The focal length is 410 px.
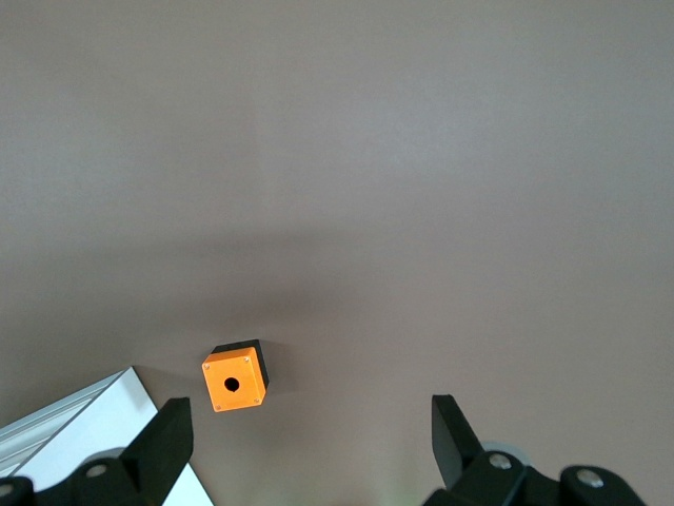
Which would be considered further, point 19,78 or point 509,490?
point 19,78

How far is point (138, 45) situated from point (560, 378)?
2.580 feet

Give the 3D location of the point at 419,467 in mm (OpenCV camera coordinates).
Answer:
(131, 348, 663)

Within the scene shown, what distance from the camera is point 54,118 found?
0.574m

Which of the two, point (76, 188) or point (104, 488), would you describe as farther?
point (76, 188)

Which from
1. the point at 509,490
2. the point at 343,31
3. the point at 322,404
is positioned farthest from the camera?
the point at 322,404

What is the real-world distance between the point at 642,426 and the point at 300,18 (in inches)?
31.41

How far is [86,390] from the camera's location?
0.624 meters

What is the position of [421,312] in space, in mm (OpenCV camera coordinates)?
(123, 87, 614)

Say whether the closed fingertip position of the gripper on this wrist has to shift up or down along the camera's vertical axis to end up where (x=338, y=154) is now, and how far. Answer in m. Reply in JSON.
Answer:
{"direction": "up", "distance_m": 0.201}

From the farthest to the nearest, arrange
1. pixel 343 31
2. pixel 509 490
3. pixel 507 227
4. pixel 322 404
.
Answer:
1. pixel 322 404
2. pixel 507 227
3. pixel 343 31
4. pixel 509 490

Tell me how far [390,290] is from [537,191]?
25.3 cm

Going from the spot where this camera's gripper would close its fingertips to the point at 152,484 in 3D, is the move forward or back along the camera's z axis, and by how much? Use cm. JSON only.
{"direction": "back", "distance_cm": 4.5}

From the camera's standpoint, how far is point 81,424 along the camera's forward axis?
50.1 centimetres

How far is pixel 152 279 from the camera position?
61.4 centimetres

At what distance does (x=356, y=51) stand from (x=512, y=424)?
60.8cm

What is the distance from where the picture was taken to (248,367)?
57.2 centimetres

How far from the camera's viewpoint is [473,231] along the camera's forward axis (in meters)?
0.589

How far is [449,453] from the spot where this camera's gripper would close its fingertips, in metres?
0.059

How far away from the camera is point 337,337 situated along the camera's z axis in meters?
0.624

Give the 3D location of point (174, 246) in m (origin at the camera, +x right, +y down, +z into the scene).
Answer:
(-0.246, -0.013, 0.604)

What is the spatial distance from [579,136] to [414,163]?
23.1 cm

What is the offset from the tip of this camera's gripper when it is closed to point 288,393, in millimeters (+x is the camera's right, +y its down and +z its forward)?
(-71, 160, 480)

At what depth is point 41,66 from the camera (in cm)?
56.2

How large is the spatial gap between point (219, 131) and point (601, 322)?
629 mm

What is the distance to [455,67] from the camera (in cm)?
54.9

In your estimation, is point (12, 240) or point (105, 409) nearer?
point (105, 409)
